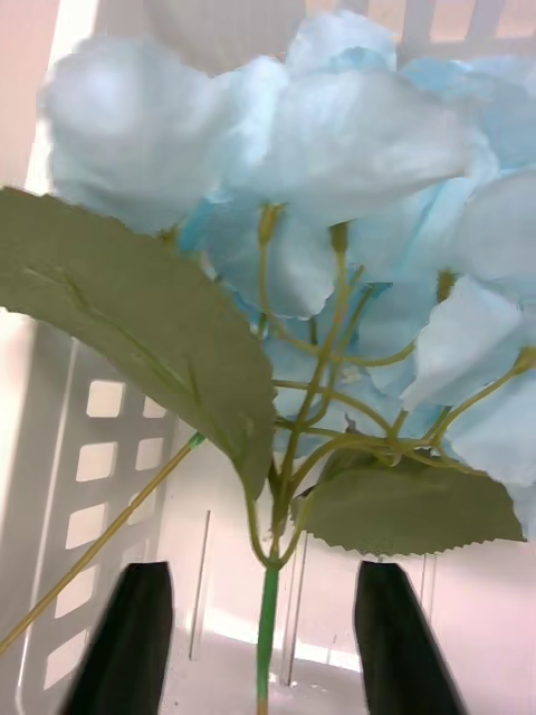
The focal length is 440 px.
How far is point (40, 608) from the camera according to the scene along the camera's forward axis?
0.151 m

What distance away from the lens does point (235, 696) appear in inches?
8.27

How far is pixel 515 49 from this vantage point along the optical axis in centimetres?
17.2

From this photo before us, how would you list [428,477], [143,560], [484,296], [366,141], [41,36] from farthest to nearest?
[41,36] > [143,560] > [428,477] > [484,296] > [366,141]

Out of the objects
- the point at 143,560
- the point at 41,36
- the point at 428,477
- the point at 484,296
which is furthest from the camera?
the point at 41,36

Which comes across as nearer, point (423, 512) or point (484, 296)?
point (484, 296)

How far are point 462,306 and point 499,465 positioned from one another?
0.045m

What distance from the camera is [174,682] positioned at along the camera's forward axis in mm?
215

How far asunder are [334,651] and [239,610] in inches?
1.92

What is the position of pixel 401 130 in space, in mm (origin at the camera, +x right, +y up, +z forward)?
(28, 46, 88)

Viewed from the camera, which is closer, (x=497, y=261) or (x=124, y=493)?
(x=497, y=261)

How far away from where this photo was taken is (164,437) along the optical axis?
22.6 centimetres

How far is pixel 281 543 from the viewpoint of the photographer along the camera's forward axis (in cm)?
21.8

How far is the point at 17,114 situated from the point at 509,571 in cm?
40.1

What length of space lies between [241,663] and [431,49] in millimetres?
288

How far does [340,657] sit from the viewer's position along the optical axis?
0.205m

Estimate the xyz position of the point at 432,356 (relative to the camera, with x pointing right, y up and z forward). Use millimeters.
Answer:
(43, 0, 112)

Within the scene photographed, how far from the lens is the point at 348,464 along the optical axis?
0.621 ft

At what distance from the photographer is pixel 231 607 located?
0.712 ft

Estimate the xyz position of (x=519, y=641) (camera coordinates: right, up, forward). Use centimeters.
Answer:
(11.2, -12.5, 19.1)

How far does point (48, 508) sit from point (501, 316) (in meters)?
0.155

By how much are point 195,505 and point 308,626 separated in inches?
3.14
